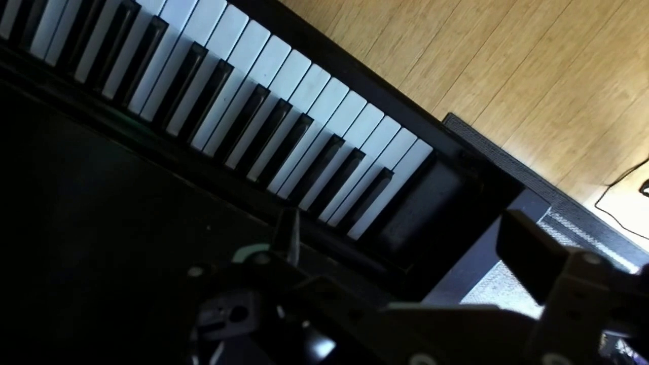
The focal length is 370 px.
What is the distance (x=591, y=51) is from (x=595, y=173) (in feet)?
1.340

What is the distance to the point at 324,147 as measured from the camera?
40.9 centimetres

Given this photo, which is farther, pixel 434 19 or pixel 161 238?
pixel 434 19

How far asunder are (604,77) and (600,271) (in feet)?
4.386

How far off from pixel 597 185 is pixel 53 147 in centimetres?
151.8

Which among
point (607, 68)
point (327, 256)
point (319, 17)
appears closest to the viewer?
point (327, 256)

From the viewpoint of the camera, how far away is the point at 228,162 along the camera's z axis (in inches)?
16.23

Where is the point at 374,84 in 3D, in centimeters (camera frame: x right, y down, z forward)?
(5.3, -10.9, 40.6)

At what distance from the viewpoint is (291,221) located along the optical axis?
0.145 m

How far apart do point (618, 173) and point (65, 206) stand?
5.095ft

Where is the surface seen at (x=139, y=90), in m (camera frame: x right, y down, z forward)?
(-0.188, -0.094, 0.375)

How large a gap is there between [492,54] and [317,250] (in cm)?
95.2

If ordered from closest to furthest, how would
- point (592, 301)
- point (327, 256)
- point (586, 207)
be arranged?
point (592, 301), point (327, 256), point (586, 207)

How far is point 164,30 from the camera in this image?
352 mm

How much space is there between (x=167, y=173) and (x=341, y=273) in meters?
0.207

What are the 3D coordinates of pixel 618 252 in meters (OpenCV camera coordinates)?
(1.098, 0.258, 1.397)

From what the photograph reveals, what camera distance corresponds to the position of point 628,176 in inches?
50.15

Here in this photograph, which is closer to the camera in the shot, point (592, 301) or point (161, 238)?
point (592, 301)

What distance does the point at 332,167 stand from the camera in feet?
1.372

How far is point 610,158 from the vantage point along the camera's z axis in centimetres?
124.8

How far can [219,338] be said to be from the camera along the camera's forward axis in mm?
114

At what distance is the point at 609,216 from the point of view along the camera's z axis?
1336 mm
